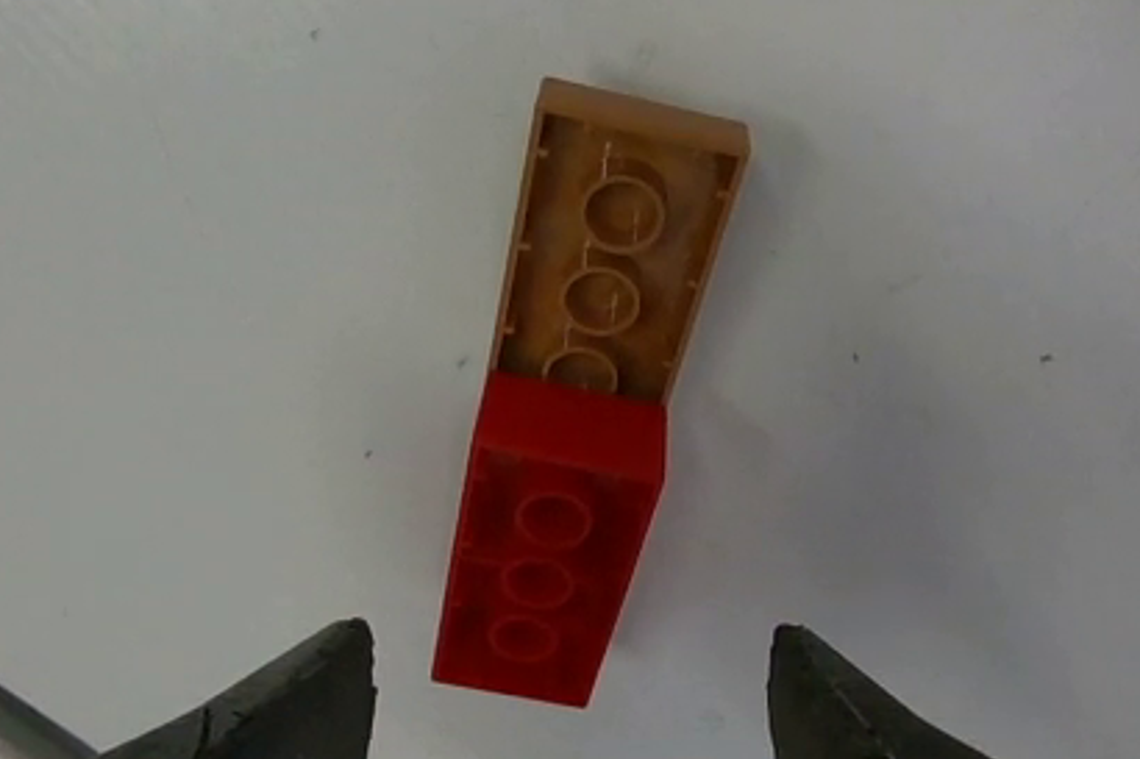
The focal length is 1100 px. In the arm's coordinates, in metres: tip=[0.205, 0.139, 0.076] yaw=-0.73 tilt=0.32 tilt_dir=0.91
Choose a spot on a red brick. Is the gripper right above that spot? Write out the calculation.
Red brick: at (551, 574)
Where the gripper would land: (581, 503)
Error right in the picture ≈ -0.006 m
Error up in the picture ≈ -0.017 m
Picture right, in the arm's axes = (cos(yaw), sin(yaw)) = (cos(-0.73), sin(-0.73)) = (0.745, -0.667)
Picture up, in the arm's axes = (-sin(yaw), cos(yaw)) = (0.667, 0.745)
Move = error right × picture right + error up × picture up = -0.006 × (0.745, -0.667) + (-0.017) × (0.667, 0.745) = (-0.016, -0.009) m
Goal = tip + move = (0.205, 0.139) + (-0.016, -0.009) = (0.189, 0.130) m
Length of the move = √((-0.016)² + (-0.009)²) = 0.018 m
Lined up (within 0.02 m)? 0.018 < 0.02, so yes
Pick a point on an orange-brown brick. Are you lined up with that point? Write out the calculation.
Orange-brown brick: at (621, 240)
Where the gripper would land: (581, 503)
Error right in the picture ≈ 0.007 m
Error up in the picture ≈ 0.041 m
Picture right, in the arm's axes = (cos(yaw), sin(yaw)) = (cos(-0.73), sin(-0.73)) = (0.745, -0.667)
Picture up, in the arm's axes = (-sin(yaw), cos(yaw)) = (0.667, 0.745)
Move = error right × picture right + error up × picture up = 0.007 × (0.745, -0.667) + 0.041 × (0.667, 0.745) = (0.033, 0.026) m
Goal = tip + move = (0.205, 0.139) + (0.033, 0.026) = (0.238, 0.165) m
Length of the move = √(0.033² + 0.026²) = 0.042 m
Lined up (within 0.02 m)? 0.042 ≥ 0.02, so no
